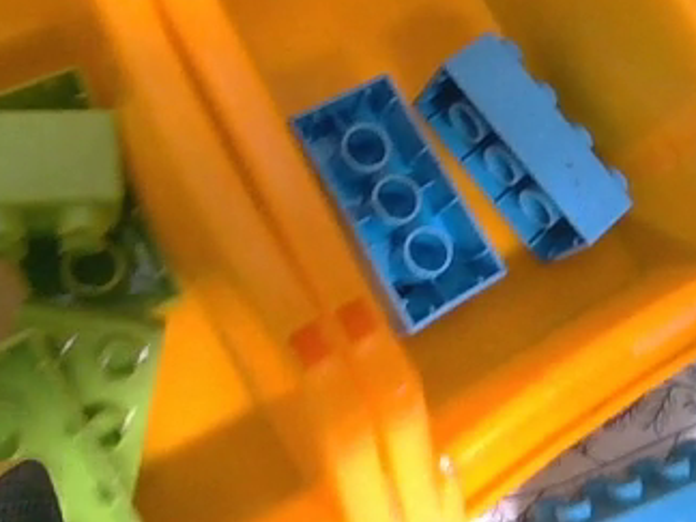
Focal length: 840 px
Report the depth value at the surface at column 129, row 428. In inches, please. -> The surface at column 129, row 428 sits about 7.2 inches away.
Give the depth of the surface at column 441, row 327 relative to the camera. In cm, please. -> About 24.0 centimetres.
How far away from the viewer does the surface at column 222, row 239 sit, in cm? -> Around 15.8 centimetres.
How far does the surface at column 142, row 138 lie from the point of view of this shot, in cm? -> About 17.4 centimetres from the camera.
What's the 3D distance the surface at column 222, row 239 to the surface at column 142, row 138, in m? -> That's roughly 0.032 metres.
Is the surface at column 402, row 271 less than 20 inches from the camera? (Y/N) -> Y.
